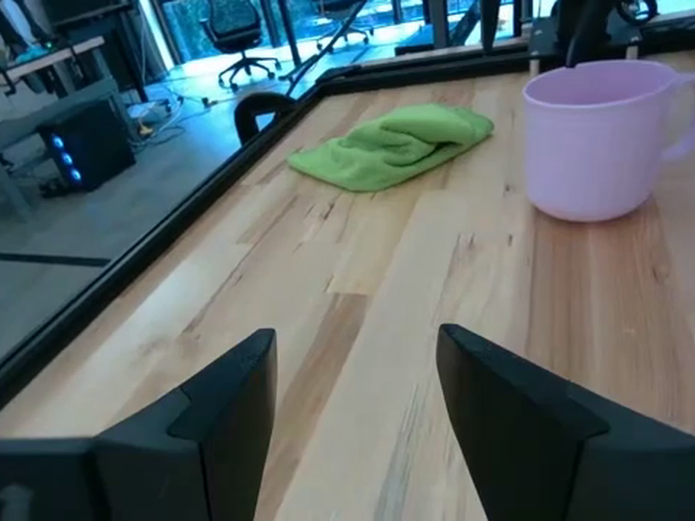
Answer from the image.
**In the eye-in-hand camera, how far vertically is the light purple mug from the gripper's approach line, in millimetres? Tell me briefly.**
Offset is 39 mm up.

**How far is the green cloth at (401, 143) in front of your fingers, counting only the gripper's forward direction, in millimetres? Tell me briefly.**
About 355 mm, forward only.

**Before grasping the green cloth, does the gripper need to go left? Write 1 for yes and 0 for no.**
0

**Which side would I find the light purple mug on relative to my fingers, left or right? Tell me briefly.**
That's right.

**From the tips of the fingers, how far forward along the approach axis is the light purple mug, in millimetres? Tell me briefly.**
Around 196 mm forward.

